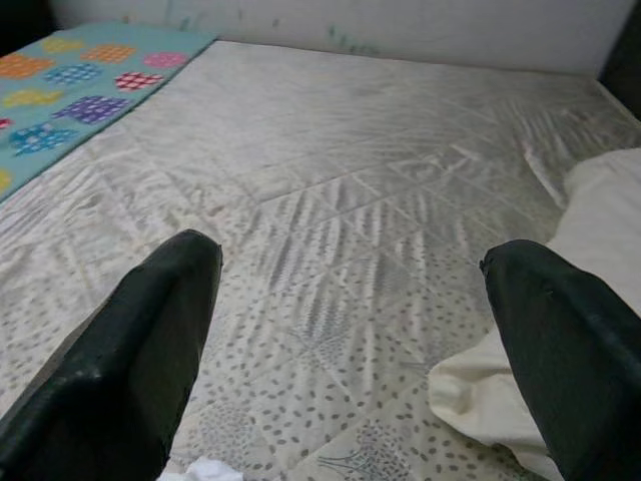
How far does point 230,233 sit from point 293,160? [cm] Answer in a sentence. The estimated distance from point 230,233 to point 293,160 is 25.5 cm.
How far off is point 293,160 from whoever took this picture? [cm] Answer in a sentence. By my estimate, point 293,160 is 85.2 cm from the camera.
From the camera, how far is point 393,222? [cm] Answer in a sentence. In camera coordinates, point 393,222 has a depth of 71.1 cm.
I need the actual distance from point 37,178 to point 393,222, not the on-screen one. [cm] Answer in a sentence. The distance of point 37,178 from point 393,222 is about 66.7 cm.
Estimate the camera's range to point 465,362. [cm] Answer in a sentence. Point 465,362 appears at a camera distance of 43.6 cm.
how far away is point 230,233 from the camera in this shot
[cm] Answer in a sentence. The range from the camera to point 230,233 is 67.1 cm.
